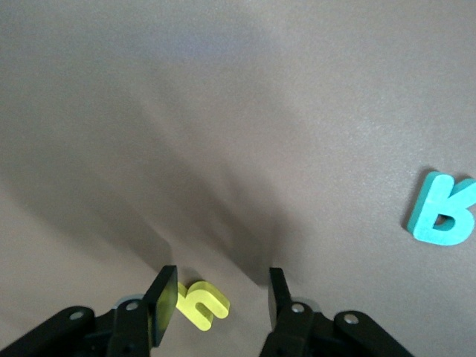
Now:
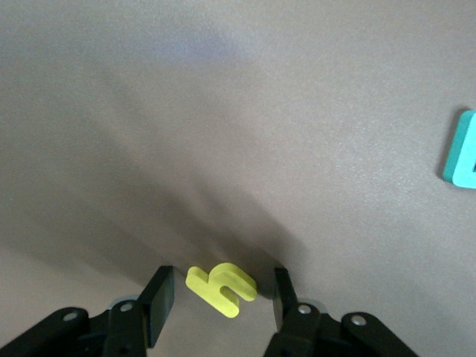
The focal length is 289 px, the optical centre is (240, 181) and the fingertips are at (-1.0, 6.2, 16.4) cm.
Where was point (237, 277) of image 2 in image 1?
[211, 295]
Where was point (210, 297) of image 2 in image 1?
[186, 310]
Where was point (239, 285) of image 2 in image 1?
[212, 304]
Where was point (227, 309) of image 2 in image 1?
[201, 322]
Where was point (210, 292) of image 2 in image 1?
[186, 306]
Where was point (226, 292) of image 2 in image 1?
[201, 308]
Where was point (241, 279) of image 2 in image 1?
[214, 298]
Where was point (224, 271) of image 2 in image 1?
[200, 289]
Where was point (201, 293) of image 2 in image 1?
[179, 306]
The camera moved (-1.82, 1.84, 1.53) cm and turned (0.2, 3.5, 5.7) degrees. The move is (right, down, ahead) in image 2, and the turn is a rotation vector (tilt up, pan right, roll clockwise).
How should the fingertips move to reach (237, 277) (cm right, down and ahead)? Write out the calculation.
Match in image 1: (211, 295)
Lens distortion: small
Without the rotation = (211, 295) rotated by (-0.2, -3.5, -5.7) degrees = (205, 300)
Shift in x = 205 - 237 = -32 px
Pixels from centre = 205 - 240 = -35 px
Depth = (focal length · move right - pixels from centre · move ahead) / shift = (289 · (-1.82) - (-35) · 1.53) / (-32) = (-525.98 - (-53.55)) / (-32) = -472.43 / (-32) = 14.8 cm
Right of the camera = (x - centre x) · depth / focal length = (237 - 240) · 14.8 / 289 = -0.2 cm
Down from the camera = (y - centre y) · depth / focal length = (277 - 181) · 14.8 / 289 = 4.9 cm
Offset = (right, down, depth) - fingertips = (-0.2, 4.9, 14.8) - (-1.0, 6.2, 16.4) = (0.8, -1.3, -1.6) cm
Between the fingers? maybe
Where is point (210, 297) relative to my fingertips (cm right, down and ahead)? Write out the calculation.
Match in image 1: (186, 310)
Lens distortion: small
Without the rotation = (186, 310) rotated by (-0.2, -3.5, -5.7) degrees = (181, 318)
Shift in x = 181 - 210 = -29 px
Pixels from centre = 181 - 240 = -59 px
Depth = (focal length · move right - pixels from centre · move ahead) / shift = (289 · (-1.82) - (-59) · 1.53) / (-29) = (-525.98 - (-90.27)) / (-29) = -435.71 / (-29) = 15.0 cm
Right of the camera = (x - centre x) · depth / focal length = (210 - 240) · 15.0 / 289 = -1.6 cm
Down from the camera = (y - centre y) · depth / focal length = (297 - 181) · 15.0 / 289 = 6.0 cm
Offset = (right, down, depth) - fingertips = (-1.6, 6.0, 15.0) - (-1.0, 6.2, 16.4) = (-0.6, -0.2, -1.4) cm
Between the fingers? yes
